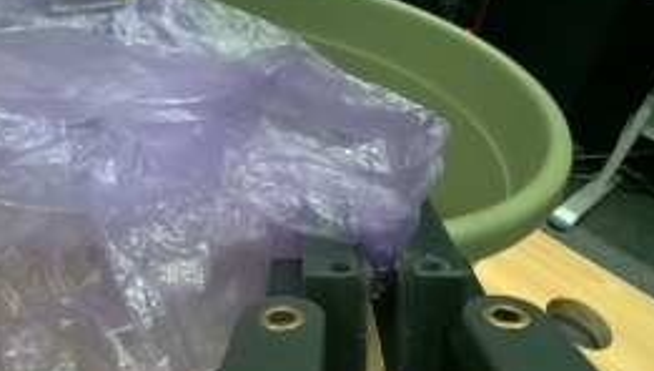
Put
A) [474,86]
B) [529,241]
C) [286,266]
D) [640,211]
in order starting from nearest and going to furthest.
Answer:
[286,266], [474,86], [529,241], [640,211]

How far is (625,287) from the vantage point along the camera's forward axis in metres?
0.458

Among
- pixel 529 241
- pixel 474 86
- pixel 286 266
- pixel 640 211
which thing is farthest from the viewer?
pixel 640 211

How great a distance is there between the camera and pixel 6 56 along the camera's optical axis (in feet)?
0.429

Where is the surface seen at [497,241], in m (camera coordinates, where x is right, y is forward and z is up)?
(0.043, 0.139, -0.014)

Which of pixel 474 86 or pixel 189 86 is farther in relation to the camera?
pixel 474 86

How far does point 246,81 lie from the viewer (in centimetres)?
13.7

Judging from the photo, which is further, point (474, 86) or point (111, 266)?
point (474, 86)

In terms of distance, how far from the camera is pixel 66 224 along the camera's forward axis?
0.110 meters

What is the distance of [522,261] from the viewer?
45.6 cm

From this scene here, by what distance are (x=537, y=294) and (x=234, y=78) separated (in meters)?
0.362

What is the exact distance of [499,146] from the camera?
9.22 inches

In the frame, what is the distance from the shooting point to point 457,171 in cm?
26.2

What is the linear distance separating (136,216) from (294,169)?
3.5 centimetres

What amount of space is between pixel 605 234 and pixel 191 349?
1.865 m

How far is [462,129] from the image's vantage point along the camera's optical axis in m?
0.262

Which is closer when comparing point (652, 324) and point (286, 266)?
point (286, 266)

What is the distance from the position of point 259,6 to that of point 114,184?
7.95 inches

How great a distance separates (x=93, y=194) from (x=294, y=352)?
0.069 meters

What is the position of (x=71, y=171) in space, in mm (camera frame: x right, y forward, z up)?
(-54, 115, 3)

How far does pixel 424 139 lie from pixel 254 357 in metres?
0.063

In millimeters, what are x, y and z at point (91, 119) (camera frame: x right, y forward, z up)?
(-55, 125, 15)

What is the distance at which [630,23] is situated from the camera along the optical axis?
5.279 ft
